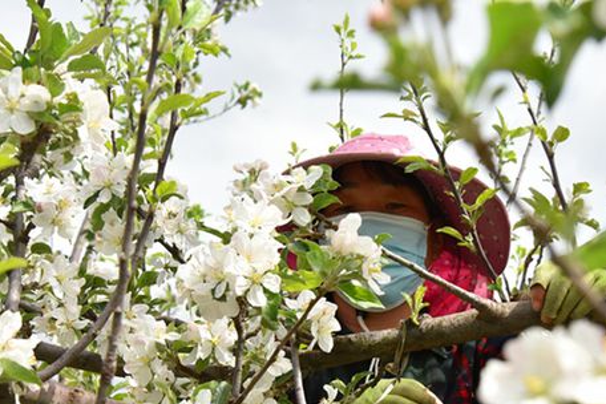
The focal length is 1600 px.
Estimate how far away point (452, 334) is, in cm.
201.9
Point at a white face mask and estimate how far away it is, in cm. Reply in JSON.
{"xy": [398, 245], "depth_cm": 243.9}
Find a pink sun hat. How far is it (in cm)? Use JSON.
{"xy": [436, 190], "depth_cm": 249.9}
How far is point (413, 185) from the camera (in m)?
2.504
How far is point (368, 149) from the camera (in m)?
2.364
